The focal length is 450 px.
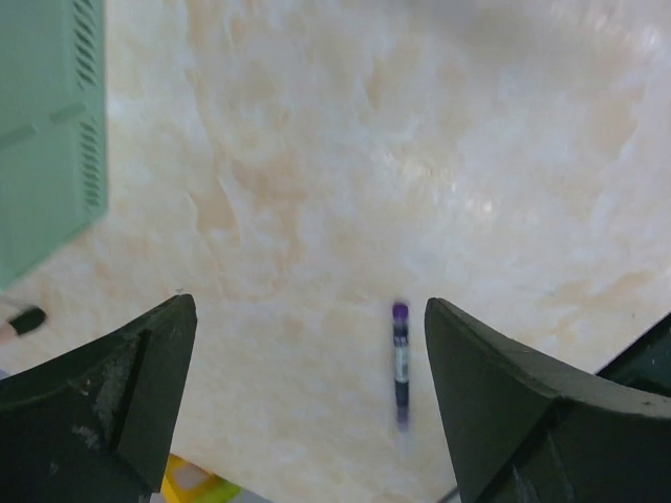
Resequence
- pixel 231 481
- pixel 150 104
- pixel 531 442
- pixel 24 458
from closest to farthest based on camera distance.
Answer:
pixel 24 458
pixel 531 442
pixel 150 104
pixel 231 481

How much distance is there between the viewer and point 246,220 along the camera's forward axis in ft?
0.887

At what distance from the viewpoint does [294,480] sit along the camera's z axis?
43.1 cm

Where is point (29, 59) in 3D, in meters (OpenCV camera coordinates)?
(-0.132, -0.083, 0.186)

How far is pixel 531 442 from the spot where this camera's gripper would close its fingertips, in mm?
83

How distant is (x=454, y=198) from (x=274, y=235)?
0.106 metres

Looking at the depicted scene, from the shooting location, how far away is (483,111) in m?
0.203

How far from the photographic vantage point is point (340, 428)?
0.363 meters

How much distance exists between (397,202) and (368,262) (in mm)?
43

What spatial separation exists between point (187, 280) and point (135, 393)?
0.742 feet

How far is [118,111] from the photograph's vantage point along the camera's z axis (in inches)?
9.84

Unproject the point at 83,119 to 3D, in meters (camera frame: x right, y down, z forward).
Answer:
(-0.138, -0.072, 0.238)

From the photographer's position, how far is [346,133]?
224mm

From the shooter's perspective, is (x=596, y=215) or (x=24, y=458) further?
(x=596, y=215)

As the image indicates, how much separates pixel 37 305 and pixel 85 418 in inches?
14.92

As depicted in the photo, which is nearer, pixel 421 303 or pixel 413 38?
pixel 413 38

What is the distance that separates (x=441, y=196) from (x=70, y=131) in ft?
0.650

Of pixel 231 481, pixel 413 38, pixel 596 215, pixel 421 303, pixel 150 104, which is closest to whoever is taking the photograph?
pixel 413 38

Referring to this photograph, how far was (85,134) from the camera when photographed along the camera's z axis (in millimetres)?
245

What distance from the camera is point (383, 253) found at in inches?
10.15

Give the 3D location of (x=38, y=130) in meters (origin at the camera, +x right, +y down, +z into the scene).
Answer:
(-0.145, -0.059, 0.211)

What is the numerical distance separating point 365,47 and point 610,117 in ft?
0.348

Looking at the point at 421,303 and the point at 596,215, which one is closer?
the point at 596,215

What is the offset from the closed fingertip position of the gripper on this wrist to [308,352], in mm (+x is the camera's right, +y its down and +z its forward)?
(-10, 53, 173)

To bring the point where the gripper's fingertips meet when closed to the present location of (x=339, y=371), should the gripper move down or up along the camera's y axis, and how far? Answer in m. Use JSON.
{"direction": "down", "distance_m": 0.066}

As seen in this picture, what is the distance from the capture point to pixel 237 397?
1.238 ft

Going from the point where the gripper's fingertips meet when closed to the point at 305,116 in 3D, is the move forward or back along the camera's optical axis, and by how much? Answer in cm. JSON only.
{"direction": "forward", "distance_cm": 7.6}
